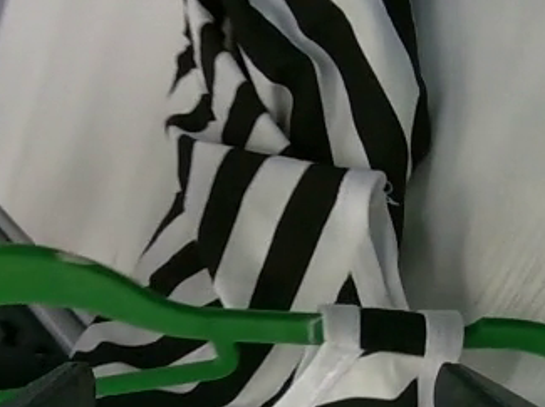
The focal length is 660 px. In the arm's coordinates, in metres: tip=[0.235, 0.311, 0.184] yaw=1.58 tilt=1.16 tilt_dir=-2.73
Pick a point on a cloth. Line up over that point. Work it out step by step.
Cloth: at (299, 119)
Going straight down, the gripper lands at: (535, 379)
Offset right in the picture ~ -0.084 m
Offset up in the picture ~ 0.123 m
Picture right, in the arm's axes = (cos(yaw), sin(yaw)) = (cos(1.58), sin(1.58)) = (-0.009, 1.000)
Picture up, in the arm's axes = (-sin(yaw), cos(yaw)) = (-1.000, -0.009)
Move = offset right * picture right + offset up * picture up = -0.084 * (-0.009, 1.000) + 0.123 * (-1.000, -0.009) = (-0.122, -0.085) m
Goal = tip + move = (0.235, 0.311) + (-0.122, -0.085) = (0.113, 0.226) m
Distance to move = sqrt((-0.122)**2 + (-0.085)**2) = 0.149 m
Lined up already (within 0.02 m)? 0.149 >= 0.02, so no
